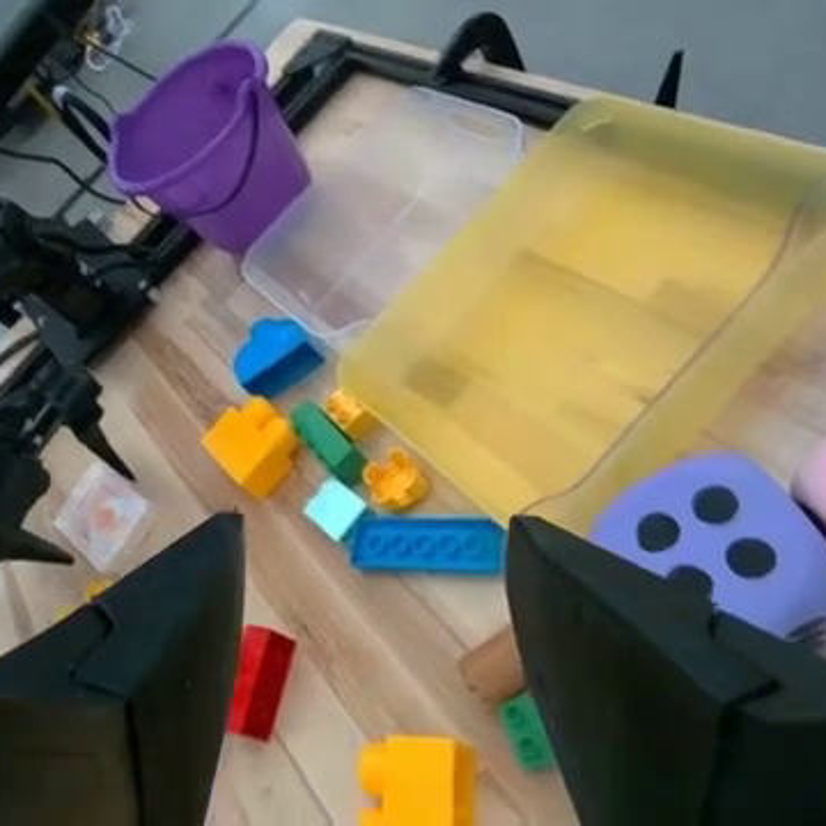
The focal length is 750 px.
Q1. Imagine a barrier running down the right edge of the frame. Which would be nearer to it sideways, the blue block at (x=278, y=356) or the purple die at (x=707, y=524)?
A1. the purple die

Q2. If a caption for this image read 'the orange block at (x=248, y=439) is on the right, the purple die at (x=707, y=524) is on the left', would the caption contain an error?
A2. yes

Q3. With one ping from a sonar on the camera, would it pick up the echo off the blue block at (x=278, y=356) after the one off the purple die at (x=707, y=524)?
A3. yes

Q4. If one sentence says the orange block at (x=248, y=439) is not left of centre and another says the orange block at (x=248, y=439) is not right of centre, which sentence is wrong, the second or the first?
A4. the first

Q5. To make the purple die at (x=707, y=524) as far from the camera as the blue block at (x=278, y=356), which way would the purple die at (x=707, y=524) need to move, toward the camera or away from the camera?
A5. away from the camera

